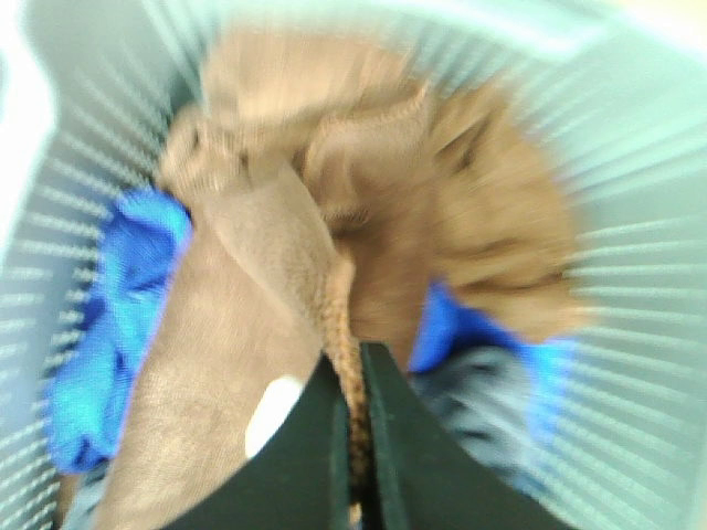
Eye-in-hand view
Q: Range to the surface at (531, 424), in centimetres? Round it. Digits only.
A: 31
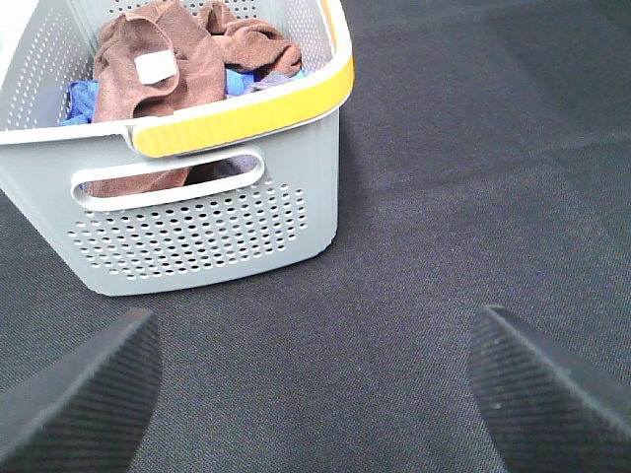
Q: Range to the surface at (600, 99), in centimetres? Round it. Digits only.
A: 56
